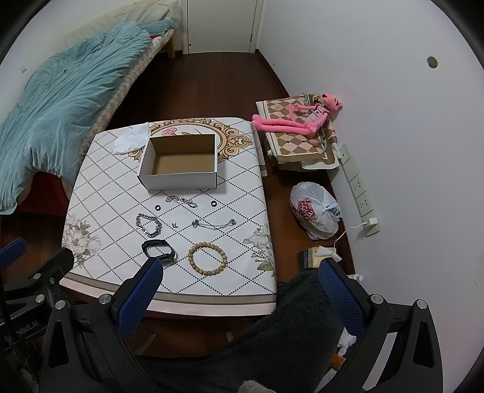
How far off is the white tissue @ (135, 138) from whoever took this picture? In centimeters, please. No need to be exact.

48

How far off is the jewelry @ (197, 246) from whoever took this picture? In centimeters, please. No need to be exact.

38

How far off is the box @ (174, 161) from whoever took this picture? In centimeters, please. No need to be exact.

46

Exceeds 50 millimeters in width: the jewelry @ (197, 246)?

yep

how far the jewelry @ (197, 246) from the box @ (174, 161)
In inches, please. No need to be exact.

9

